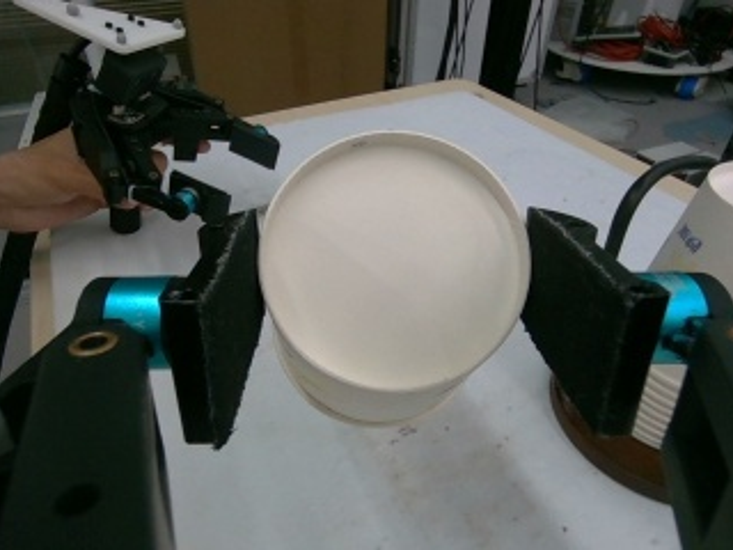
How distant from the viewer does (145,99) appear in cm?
34.1

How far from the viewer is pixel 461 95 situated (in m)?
0.65

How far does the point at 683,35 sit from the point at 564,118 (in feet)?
2.87

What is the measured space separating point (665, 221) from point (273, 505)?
1.242ft

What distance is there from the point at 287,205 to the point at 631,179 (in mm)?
463

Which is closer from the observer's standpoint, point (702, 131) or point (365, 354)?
point (365, 354)

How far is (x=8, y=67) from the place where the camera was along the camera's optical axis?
6.656 ft

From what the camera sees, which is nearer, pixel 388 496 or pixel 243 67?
pixel 388 496

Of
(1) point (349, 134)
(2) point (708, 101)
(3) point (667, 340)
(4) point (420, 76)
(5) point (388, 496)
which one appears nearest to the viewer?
(3) point (667, 340)

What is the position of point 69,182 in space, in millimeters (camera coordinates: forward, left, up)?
(326, 199, 62)

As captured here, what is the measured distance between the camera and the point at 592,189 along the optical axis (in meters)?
0.46

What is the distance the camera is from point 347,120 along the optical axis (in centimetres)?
58.5

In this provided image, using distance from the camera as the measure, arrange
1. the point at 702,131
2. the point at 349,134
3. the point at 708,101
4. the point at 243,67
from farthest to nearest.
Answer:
the point at 708,101, the point at 702,131, the point at 243,67, the point at 349,134

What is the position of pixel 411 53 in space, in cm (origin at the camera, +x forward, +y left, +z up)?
(201.4, -17.8, 89.5)

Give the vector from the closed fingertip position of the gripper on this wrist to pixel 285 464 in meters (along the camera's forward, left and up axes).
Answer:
(0.132, 0.046, -0.087)

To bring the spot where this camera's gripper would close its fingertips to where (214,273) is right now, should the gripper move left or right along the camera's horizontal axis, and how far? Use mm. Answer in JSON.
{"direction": "left", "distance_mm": 30}

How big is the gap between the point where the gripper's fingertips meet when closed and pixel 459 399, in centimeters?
18.1

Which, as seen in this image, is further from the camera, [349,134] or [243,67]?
[243,67]

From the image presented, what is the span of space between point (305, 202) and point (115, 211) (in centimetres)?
33.6

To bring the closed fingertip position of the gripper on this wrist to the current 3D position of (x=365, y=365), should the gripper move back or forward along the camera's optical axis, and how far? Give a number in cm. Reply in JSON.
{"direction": "back", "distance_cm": 2.0}

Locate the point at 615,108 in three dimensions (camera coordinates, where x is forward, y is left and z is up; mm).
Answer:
(2494, -1230, 825)

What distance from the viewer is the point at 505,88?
4.843 feet

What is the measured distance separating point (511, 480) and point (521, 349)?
0.286 ft

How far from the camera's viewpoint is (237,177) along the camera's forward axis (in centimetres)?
47.2

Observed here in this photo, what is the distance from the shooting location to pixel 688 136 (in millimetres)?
2239

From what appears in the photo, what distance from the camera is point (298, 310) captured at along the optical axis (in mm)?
95

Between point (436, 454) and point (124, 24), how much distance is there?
0.31 meters
